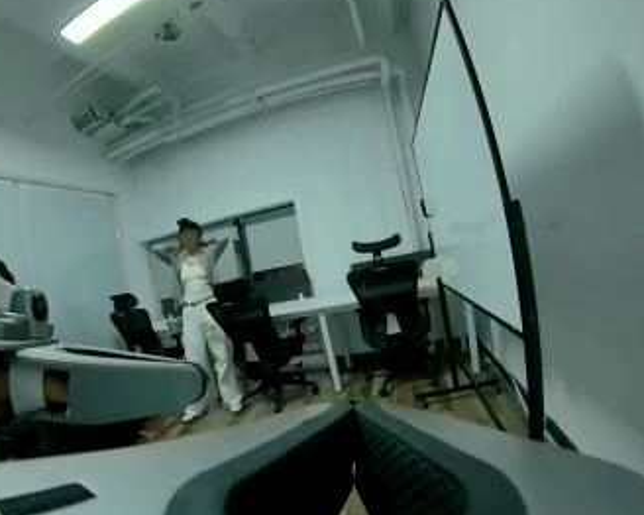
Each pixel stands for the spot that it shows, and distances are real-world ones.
Estimate the distance that separates the point at 154,12 and the point at 305,364.
Answer: 345 cm
Depth reading at the point at 134,270?
Answer: 347 cm
How far is the point at 366,211 from the point at 476,280?
Answer: 200 cm
What distance separates the point at 476,280 from the camera?
Answer: 94 cm
Distance of the point at 366,211 from the lens?
Answer: 287 cm
How far back from the lens is the point at 154,12?
Answer: 174 cm
What distance separates the point at 326,260 from the camera?
Answer: 298 cm
distance camera the point at 222,170
Answer: 327 cm
